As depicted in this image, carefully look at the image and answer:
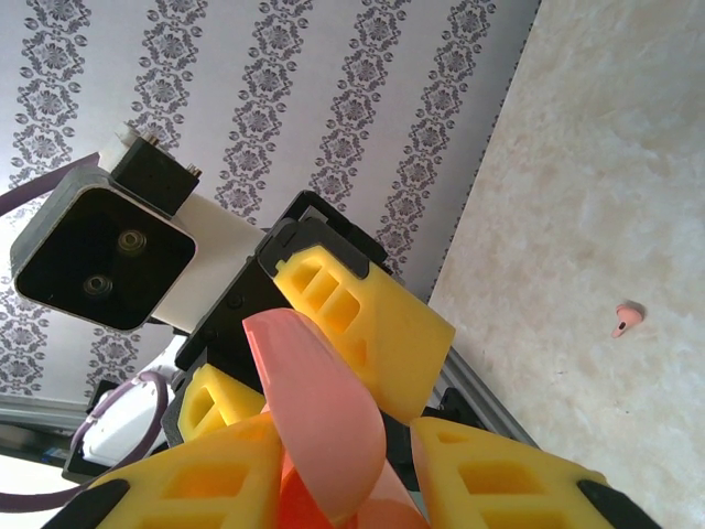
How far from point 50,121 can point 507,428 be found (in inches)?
27.77

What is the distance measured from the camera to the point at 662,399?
0.331 meters

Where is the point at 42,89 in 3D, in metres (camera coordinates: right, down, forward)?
(-0.413, -0.239, 0.571)

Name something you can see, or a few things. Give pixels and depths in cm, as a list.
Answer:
- lid [321, 408]: 7.4 cm

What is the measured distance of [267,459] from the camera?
0.071m

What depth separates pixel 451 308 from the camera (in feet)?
2.148

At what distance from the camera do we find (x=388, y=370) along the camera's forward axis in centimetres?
10.5

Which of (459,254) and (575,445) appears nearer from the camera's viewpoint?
(575,445)

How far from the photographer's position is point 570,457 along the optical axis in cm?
39.7

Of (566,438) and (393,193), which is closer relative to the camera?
(566,438)

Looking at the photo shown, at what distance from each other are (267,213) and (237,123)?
14.0 cm

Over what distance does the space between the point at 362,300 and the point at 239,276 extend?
0.068m

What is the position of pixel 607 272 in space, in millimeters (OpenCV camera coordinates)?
(240, 3, 405)

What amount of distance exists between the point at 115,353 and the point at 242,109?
0.444 meters

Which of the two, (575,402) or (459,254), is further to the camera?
(459,254)

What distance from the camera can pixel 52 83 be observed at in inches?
22.48

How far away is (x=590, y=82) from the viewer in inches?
18.89

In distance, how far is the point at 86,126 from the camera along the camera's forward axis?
0.595m
